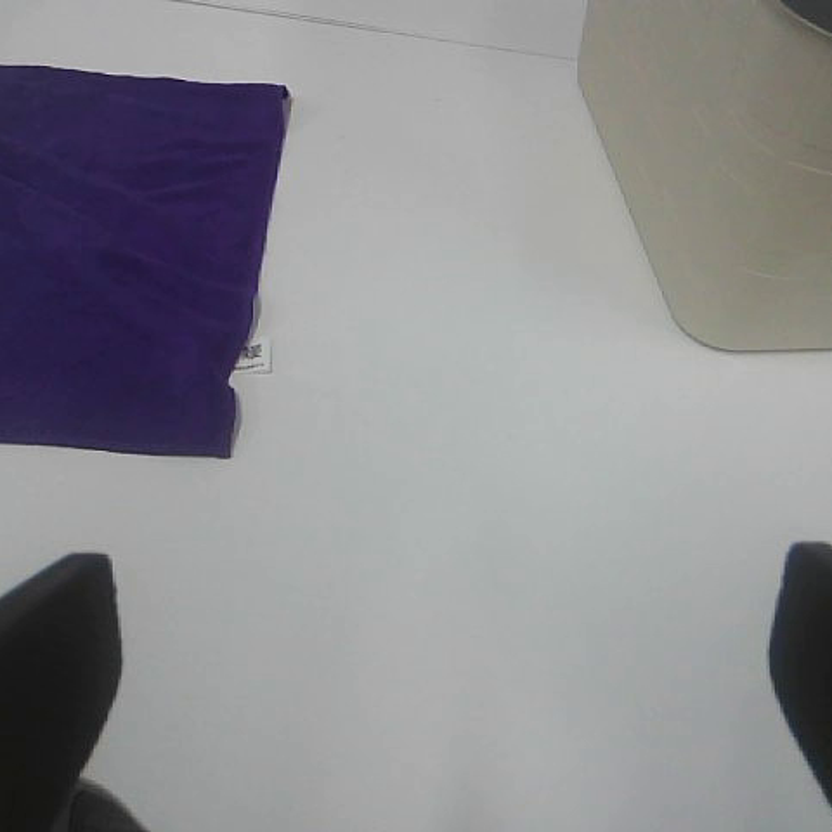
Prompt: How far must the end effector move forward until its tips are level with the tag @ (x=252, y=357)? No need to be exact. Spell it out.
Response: thirty-three centimetres

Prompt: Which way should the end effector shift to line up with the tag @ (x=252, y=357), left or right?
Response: left

